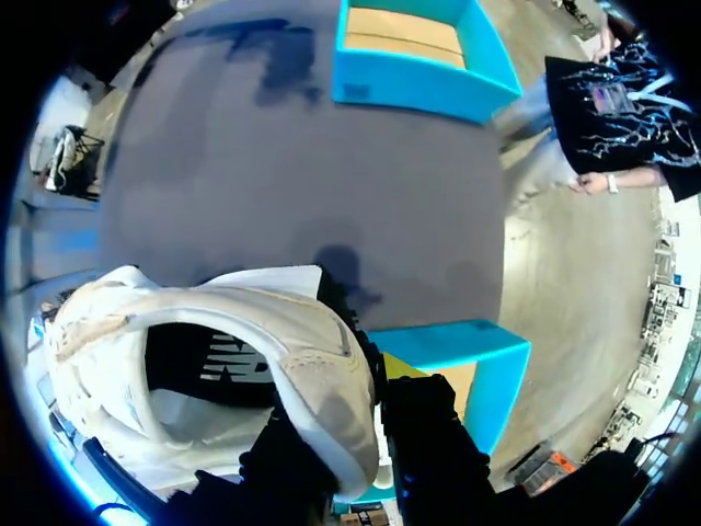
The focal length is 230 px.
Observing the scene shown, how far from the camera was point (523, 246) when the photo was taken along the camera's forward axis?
1303mm

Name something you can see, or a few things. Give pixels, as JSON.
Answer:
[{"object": "shoe", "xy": [208, 362]}]

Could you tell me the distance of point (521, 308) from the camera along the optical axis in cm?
136.9

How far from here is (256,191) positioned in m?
0.331

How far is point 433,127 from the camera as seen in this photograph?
356 millimetres

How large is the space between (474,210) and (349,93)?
0.998ft

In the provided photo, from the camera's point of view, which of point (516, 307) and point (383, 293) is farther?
point (516, 307)

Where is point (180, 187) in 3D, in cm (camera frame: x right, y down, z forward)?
(-34.5, -15.2, 30.5)

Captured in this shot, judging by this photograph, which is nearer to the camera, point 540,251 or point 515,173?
point 515,173

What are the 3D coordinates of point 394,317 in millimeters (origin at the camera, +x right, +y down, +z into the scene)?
(50, 82, 389)

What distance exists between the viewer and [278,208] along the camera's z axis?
341 millimetres

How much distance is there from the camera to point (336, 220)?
35.6 centimetres

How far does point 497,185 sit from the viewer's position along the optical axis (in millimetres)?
388

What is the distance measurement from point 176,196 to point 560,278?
2257mm

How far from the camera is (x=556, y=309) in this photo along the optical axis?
56.78 inches

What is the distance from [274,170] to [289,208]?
72 millimetres

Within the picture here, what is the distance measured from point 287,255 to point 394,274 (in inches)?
6.98

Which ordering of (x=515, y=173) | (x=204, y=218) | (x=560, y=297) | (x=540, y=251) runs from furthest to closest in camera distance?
(x=560, y=297), (x=540, y=251), (x=515, y=173), (x=204, y=218)
